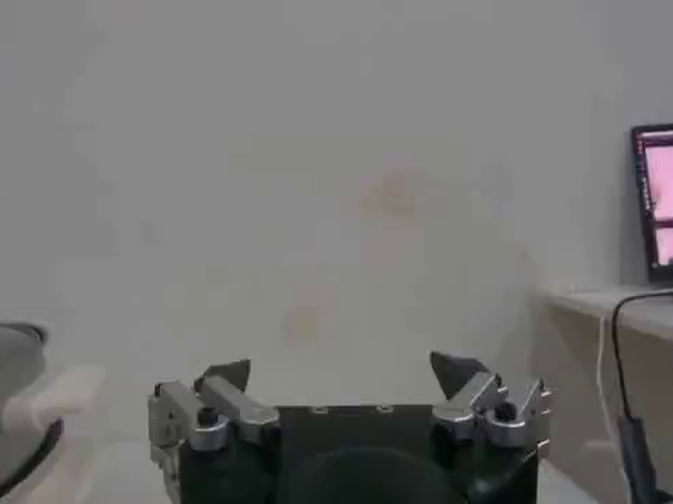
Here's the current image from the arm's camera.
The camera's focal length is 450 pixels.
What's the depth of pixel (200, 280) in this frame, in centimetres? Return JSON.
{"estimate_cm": 64.1}
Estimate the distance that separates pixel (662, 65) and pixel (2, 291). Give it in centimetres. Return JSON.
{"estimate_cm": 109.7}
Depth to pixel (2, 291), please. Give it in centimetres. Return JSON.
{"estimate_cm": 57.8}
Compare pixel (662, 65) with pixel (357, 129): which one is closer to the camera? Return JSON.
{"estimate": "pixel (357, 129)"}
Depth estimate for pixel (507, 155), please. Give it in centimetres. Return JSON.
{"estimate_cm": 73.5}
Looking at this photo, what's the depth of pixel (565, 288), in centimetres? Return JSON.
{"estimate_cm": 76.5}
